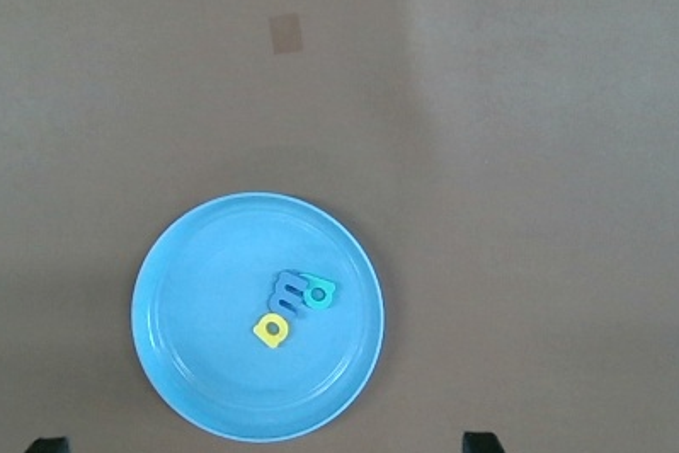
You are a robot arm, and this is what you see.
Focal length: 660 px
Q1. How wide should I open the fingers to get around the blue plate? No need to be exact.
A1. Around 20 centimetres.

Q2. Estimate depth: the blue plate. No need to be exact.
A2. Around 53 centimetres.

